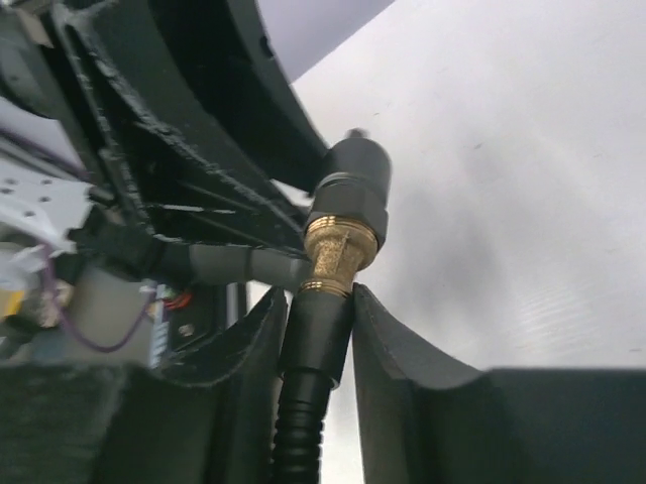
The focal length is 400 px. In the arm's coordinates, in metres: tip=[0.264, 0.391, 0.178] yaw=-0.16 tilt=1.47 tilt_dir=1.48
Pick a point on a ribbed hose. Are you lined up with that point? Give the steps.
Ribbed hose: pixel (304, 400)
Where the gripper would land if lowered straight down: (465, 380)
Error right in the image ≈ 0.010 m, ignoring height (the point only appears left of the landing spot because of the viewpoint)
Error up in the image ≈ -0.044 m
Image right, in the arm's axes = (cos(yaw), sin(yaw)) = (cos(-0.16), sin(-0.16)) = (0.987, -0.159)
Image up, in the arm's axes = (-sin(yaw), cos(yaw)) = (0.159, 0.987)
Move = error right · image right + error up · image up = 0.010 · (0.987, -0.159) + (-0.044) · (0.159, 0.987) = (0.003, -0.045) m
New position = tip + move = (0.264, 0.391) + (0.003, -0.045) = (0.267, 0.346) m
Length of the move = √(0.003² + (-0.045)²) = 0.045 m
Lined up (within 0.02 m)? 0.045 ≥ 0.02, so no
